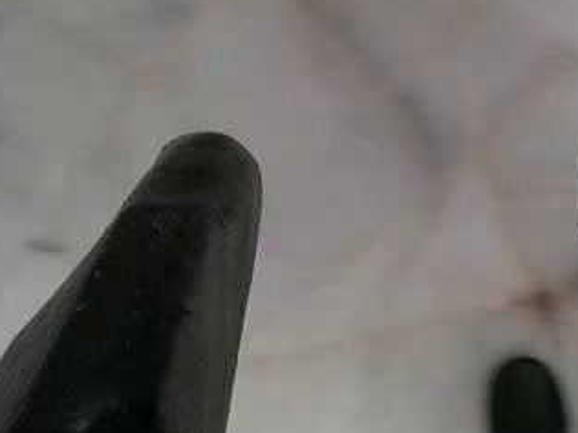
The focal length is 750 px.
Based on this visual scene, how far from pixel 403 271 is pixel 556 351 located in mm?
146

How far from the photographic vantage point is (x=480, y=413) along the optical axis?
62.4cm

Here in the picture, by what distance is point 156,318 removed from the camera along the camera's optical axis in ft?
0.208

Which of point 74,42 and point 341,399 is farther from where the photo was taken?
point 74,42

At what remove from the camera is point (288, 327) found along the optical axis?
66.7cm

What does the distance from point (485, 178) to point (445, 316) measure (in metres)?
0.129

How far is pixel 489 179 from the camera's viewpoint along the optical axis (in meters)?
0.656

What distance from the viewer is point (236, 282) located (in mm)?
87

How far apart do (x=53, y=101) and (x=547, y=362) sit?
0.539 m

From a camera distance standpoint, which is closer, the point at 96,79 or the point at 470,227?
the point at 470,227

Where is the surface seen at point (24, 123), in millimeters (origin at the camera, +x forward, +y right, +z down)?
(782, -266, -96)

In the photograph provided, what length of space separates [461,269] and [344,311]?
10.8 cm

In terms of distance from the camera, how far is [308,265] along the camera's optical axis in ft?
2.210

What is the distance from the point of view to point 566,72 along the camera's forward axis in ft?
2.207

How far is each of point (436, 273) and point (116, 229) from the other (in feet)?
1.956

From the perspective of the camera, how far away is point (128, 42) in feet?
2.523

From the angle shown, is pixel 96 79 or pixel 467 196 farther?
pixel 96 79

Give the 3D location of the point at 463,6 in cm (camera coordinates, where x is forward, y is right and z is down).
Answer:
(71.0, 17.3, -20.9)

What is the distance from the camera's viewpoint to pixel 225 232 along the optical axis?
78 mm

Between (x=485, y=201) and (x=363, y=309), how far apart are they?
0.144m

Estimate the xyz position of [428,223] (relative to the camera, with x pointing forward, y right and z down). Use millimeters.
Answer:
(659, 125, 7)
